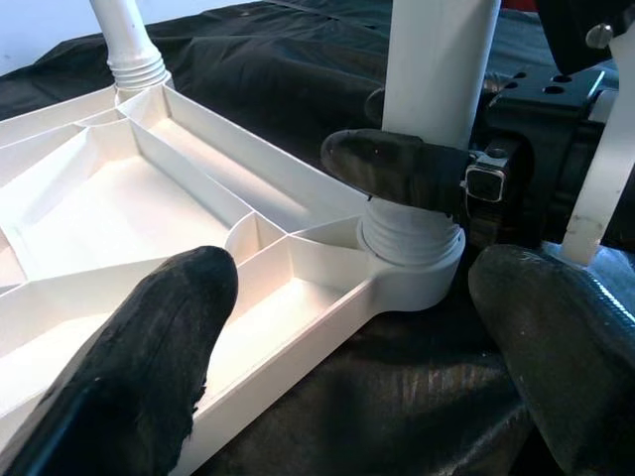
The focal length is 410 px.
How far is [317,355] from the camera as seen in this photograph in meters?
0.187

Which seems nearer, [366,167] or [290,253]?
[366,167]

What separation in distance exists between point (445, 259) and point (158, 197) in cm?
20.0

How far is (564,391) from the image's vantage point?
0.224ft

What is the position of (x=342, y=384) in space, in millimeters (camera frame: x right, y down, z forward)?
(10, 69, 189)

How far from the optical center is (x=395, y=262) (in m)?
0.194

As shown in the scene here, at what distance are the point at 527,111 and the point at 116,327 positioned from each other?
0.133 m

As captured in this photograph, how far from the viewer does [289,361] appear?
0.171 meters

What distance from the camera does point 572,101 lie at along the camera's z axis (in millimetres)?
124

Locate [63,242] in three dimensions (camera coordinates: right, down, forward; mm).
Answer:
(-163, 3, 250)

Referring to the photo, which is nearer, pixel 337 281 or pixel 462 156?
pixel 462 156

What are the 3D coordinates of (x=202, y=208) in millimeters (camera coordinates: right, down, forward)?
(-79, -20, 267)

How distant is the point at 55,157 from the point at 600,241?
1.119 ft

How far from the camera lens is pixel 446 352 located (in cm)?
19.8

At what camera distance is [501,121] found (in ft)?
0.450

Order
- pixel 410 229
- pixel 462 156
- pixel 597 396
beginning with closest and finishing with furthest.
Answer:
pixel 597 396 < pixel 462 156 < pixel 410 229

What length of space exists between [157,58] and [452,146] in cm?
32.0

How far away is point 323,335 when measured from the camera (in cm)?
18.1

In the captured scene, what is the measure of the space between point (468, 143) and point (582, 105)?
0.137 feet

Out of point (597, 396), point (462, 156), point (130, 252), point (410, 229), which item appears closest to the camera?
point (597, 396)

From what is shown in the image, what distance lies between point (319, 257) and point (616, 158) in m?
0.132

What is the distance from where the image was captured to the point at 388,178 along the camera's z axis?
15.3 cm

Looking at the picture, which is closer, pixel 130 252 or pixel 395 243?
pixel 395 243
